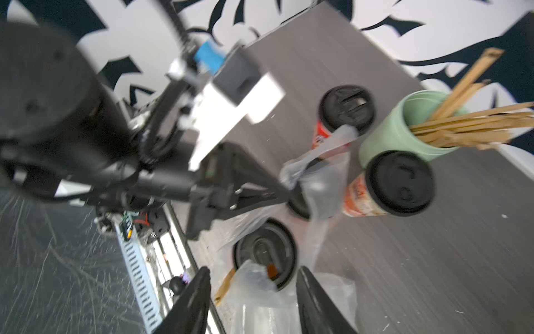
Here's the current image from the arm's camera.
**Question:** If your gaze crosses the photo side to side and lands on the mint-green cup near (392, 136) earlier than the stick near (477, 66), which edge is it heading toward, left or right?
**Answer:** right

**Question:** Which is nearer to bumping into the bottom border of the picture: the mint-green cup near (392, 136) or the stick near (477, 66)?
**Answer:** the mint-green cup

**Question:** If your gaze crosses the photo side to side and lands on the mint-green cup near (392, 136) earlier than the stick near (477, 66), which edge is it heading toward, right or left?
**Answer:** right

